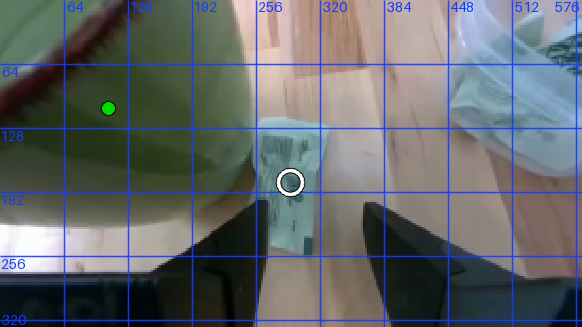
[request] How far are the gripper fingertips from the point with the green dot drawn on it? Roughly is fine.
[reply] 80 millimetres
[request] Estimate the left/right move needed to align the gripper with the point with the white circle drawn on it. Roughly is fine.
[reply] 11 millimetres left
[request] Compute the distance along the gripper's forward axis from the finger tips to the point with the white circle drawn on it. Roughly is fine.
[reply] 30 millimetres
